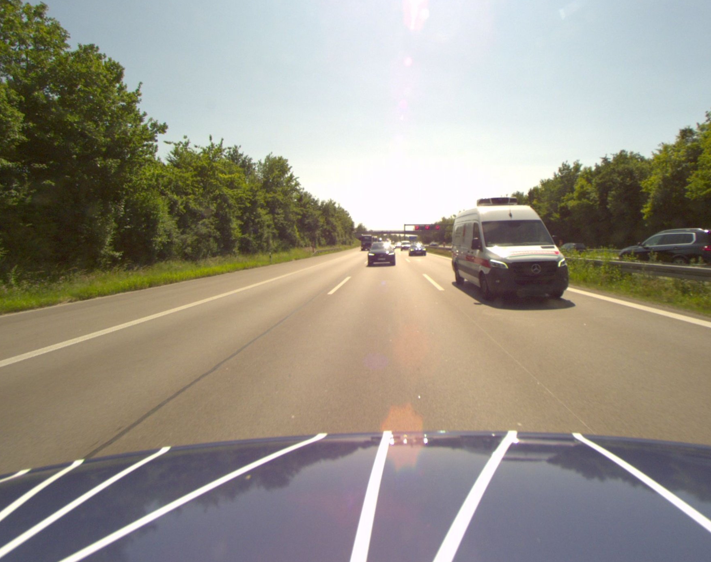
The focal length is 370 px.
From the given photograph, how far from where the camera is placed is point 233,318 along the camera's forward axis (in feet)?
30.3

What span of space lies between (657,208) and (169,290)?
152 ft

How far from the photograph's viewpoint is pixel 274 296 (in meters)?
12.6

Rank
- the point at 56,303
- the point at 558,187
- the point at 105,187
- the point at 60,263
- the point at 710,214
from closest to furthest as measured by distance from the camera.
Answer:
the point at 56,303 → the point at 60,263 → the point at 105,187 → the point at 710,214 → the point at 558,187

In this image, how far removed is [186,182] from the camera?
2770cm

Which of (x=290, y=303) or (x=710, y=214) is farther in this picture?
(x=710, y=214)

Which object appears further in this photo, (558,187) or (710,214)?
(558,187)

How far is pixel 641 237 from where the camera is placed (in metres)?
40.2

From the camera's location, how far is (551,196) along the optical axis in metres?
61.8

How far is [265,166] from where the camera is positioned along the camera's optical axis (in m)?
51.5

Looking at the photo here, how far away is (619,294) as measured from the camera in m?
9.84

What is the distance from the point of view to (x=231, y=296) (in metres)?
13.3

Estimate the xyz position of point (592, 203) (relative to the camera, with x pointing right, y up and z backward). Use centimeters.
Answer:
(3384, 1095, -4887)

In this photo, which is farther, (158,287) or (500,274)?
(158,287)

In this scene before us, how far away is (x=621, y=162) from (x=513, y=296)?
4856 cm

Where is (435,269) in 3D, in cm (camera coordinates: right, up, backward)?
(464, 72, -2081)

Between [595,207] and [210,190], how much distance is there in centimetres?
4958

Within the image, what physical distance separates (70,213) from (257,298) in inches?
449

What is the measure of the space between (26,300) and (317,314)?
446 inches

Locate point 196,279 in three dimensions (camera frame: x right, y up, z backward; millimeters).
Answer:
(-8331, 186, -20643)

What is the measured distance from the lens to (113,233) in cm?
2012

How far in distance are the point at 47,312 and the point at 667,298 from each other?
16944 millimetres

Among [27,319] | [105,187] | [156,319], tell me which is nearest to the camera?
[156,319]
